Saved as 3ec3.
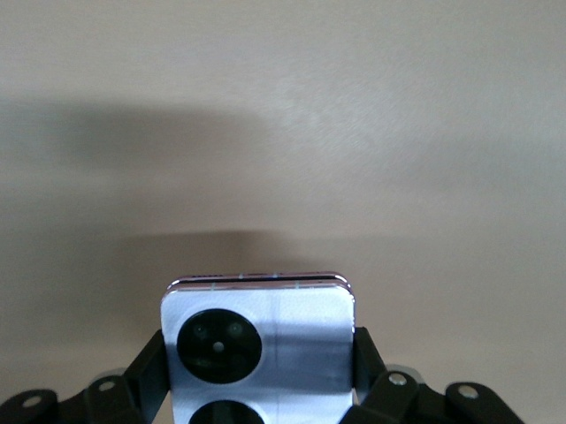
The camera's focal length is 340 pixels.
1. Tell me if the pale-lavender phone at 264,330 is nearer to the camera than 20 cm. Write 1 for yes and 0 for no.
1
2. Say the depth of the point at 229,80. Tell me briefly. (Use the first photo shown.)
Roughly 18.0 cm from the viewpoint.
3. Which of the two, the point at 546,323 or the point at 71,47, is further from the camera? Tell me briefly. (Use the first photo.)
The point at 546,323, I'd say.
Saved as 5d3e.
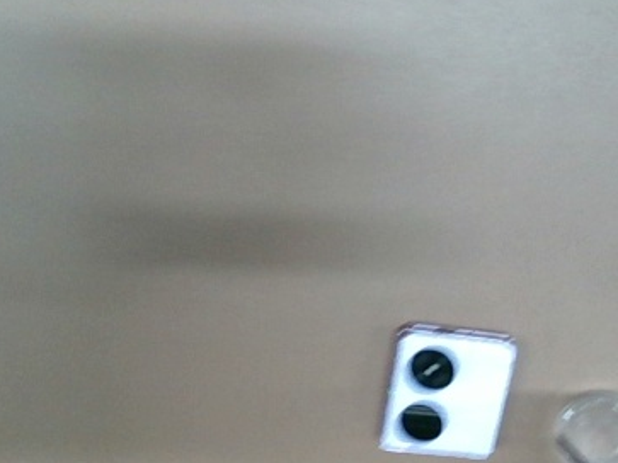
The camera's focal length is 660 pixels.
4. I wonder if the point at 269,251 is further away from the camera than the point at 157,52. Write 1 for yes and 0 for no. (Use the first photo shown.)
1
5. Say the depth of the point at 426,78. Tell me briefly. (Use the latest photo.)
That's 37.7 cm.
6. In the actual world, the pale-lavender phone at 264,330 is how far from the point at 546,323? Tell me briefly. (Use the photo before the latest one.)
About 23.9 cm.
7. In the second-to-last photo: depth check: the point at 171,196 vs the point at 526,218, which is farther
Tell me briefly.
That's the point at 526,218.
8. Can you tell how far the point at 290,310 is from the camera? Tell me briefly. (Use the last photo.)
The point at 290,310 sits about 42.2 cm away.
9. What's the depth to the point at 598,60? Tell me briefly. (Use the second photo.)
Maybe 36.7 cm.
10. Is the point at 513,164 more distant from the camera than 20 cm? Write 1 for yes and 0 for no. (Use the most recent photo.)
1
